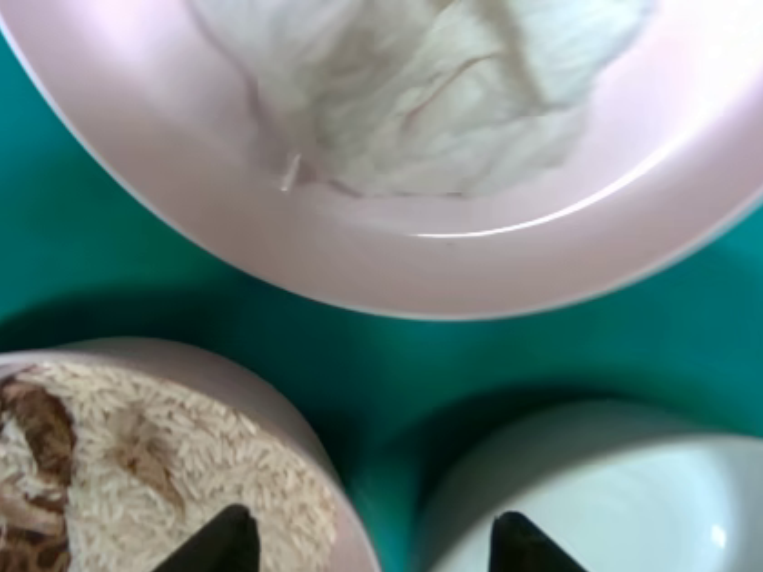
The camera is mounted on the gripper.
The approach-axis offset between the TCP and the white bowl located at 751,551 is 5.0 centimeters.
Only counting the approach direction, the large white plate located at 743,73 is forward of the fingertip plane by 6.7 centimeters.
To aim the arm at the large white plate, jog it 8.0 centimeters right and 6.6 centimeters up.
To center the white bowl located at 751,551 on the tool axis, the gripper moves 10.7 centimeters right and 5.7 centimeters down.
